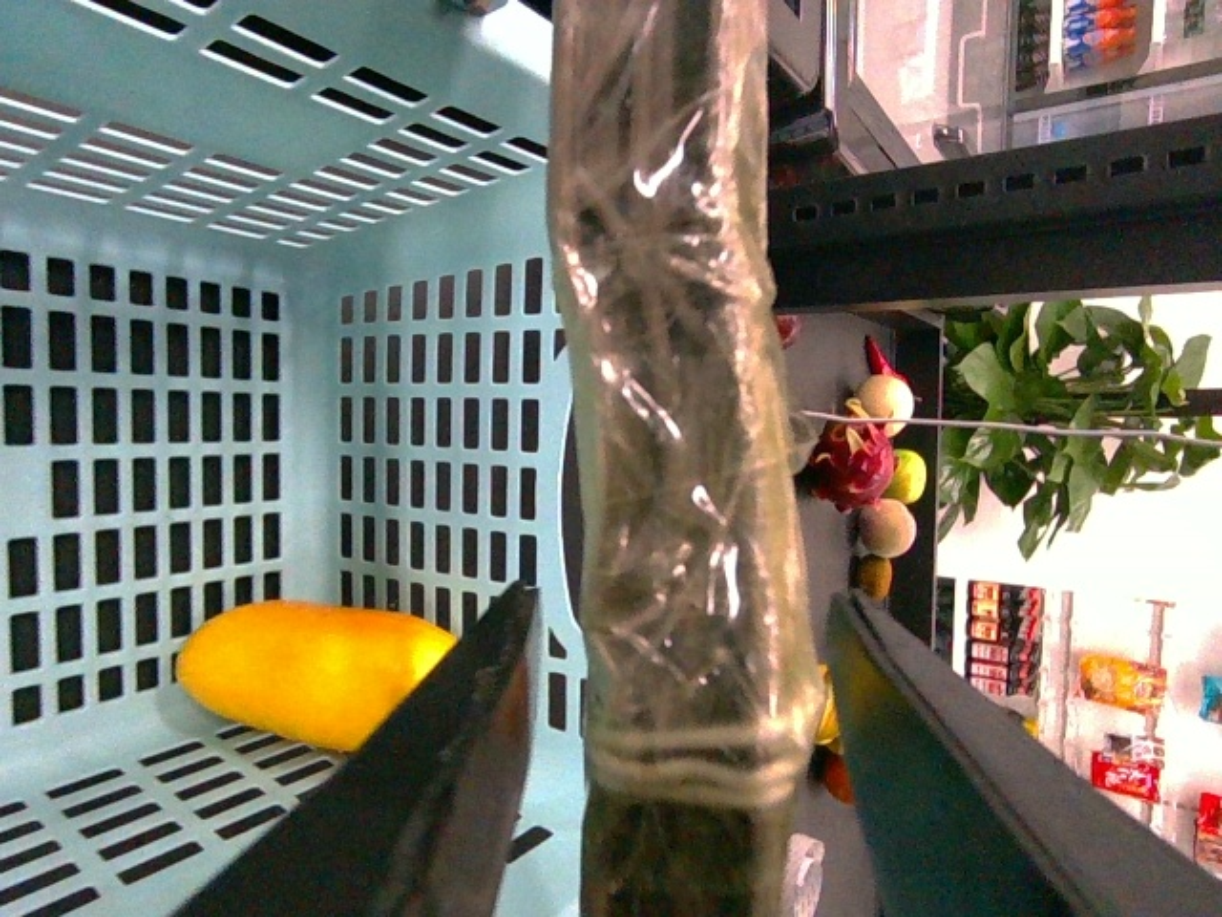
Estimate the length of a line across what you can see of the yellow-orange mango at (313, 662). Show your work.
True size: about 5.6 cm
Edges: (304, 741), (321, 604)
Size in the image = sqrt((321 - 304)^2 + (741 - 604)^2) = 138 px
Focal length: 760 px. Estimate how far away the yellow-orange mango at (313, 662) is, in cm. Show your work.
Distance from the camera = focal length * true size / size in the image = 760 * 5.6 / 138 = 30.8 cm
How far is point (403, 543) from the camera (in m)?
0.349
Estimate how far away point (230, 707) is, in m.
0.314
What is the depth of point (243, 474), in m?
0.342
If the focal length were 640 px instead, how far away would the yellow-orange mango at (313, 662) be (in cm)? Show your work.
Distance from the camera = focal length * true size / size in the image = 640 * 5.6 / 138 = 26.0 cm
